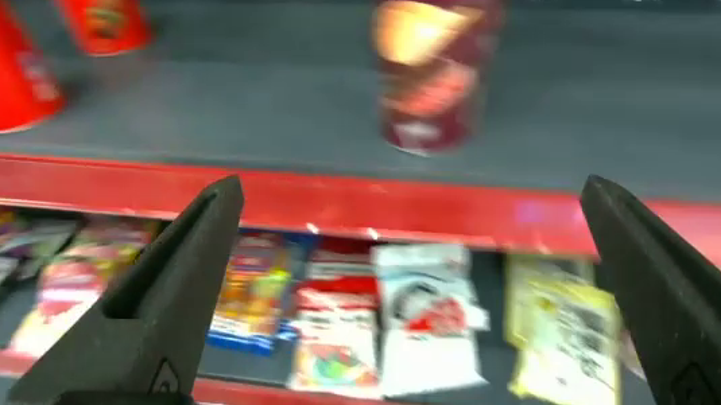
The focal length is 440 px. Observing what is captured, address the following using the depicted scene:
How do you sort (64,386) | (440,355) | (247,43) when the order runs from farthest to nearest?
(440,355) > (247,43) > (64,386)

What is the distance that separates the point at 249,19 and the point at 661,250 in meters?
0.49

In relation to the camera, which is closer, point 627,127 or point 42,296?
point 627,127

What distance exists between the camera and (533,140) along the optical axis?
0.31 m

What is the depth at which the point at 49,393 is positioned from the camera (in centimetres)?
6.5

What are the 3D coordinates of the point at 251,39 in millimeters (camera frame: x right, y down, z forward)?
(-112, -167, 459)

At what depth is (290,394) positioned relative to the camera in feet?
2.04

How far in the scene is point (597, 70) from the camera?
0.39 metres

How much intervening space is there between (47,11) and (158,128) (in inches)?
15.01

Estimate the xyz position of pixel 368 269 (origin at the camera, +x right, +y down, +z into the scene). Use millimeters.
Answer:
(13, 109, 708)

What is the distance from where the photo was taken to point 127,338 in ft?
0.25

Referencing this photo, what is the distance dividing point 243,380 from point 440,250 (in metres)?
0.35

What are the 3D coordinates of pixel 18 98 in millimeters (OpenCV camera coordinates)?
(-261, -79, 346)

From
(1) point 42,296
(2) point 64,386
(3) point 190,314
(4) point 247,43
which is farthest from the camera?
(1) point 42,296

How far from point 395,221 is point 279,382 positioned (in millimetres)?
433

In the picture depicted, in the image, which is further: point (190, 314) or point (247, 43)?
point (247, 43)

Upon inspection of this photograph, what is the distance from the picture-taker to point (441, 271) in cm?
67.5

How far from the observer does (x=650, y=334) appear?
9.1 centimetres

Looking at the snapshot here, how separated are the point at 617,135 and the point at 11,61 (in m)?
0.45

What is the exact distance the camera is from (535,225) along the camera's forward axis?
0.28 meters

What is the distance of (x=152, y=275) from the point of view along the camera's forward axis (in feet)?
0.29

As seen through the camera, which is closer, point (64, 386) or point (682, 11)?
point (64, 386)
